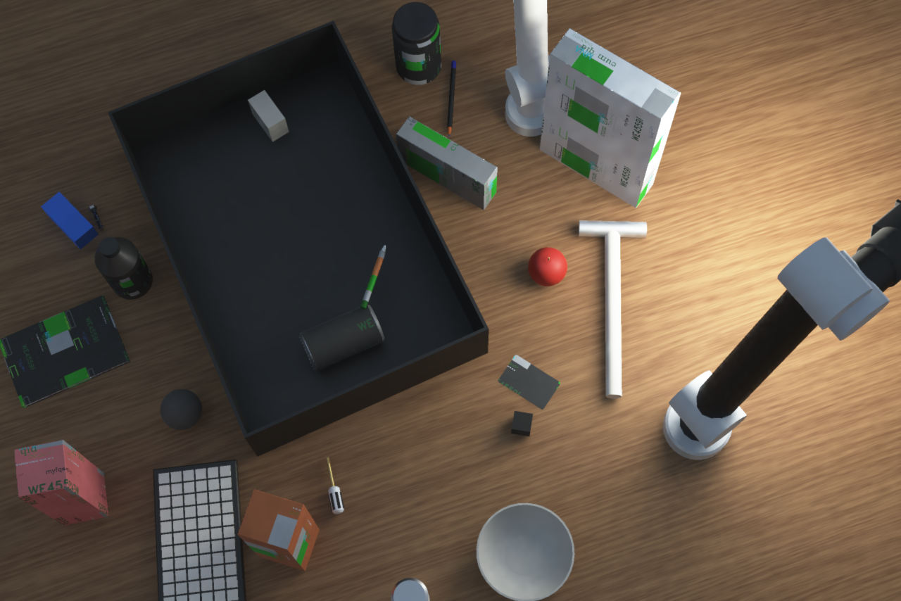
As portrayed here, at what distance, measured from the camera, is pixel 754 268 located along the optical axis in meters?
2.131

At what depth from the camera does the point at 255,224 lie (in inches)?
85.43

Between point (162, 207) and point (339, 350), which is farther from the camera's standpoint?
point (162, 207)

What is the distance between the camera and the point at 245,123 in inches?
87.98

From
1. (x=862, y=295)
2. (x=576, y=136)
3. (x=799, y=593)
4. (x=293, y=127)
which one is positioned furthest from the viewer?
(x=293, y=127)

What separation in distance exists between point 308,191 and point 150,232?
0.271m

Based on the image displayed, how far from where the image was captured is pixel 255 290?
6.986 feet

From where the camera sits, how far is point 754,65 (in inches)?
88.97

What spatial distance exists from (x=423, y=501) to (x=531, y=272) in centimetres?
40.4

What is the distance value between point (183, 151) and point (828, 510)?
3.957 feet

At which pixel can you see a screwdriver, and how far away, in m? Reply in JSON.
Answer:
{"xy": [334, 494], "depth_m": 1.996}

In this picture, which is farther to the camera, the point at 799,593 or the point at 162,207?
the point at 162,207

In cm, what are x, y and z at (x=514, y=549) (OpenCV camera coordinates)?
(9.8, 37.8, 197.7)

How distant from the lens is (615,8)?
7.560 feet

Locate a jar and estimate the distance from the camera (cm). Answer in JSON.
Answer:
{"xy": [417, 43], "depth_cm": 212.9}

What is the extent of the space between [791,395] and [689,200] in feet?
1.202

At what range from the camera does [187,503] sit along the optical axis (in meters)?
1.996

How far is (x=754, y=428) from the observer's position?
2039 millimetres

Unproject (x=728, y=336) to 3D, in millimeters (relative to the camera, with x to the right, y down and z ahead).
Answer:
(448, 58, 2092)
